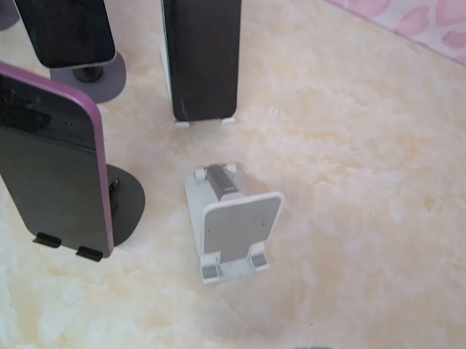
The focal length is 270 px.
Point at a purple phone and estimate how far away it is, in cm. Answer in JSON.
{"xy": [37, 119], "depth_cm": 14.1}
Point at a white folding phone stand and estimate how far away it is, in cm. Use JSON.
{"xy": [232, 219], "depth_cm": 21.2}
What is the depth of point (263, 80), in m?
0.357
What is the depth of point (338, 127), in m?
0.354
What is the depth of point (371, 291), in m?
0.298
